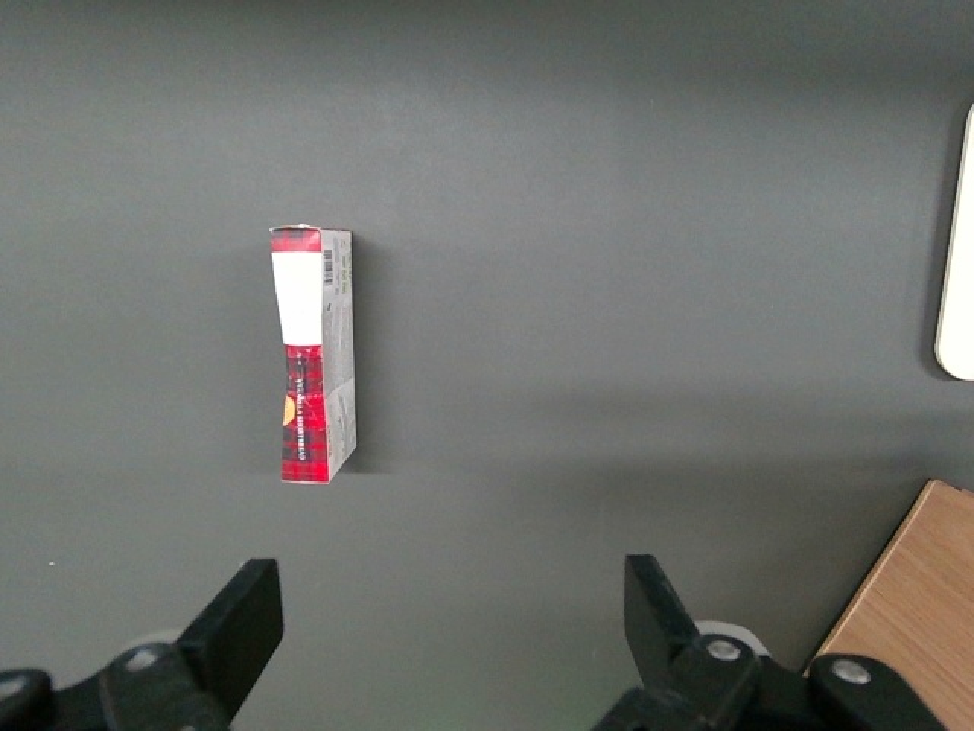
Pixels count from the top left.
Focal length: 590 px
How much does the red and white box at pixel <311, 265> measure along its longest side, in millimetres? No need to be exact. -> 206 millimeters
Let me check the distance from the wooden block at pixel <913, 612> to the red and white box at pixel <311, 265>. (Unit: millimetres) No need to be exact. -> 602 millimeters
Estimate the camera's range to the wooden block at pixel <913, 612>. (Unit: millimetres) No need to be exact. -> 534 millimeters
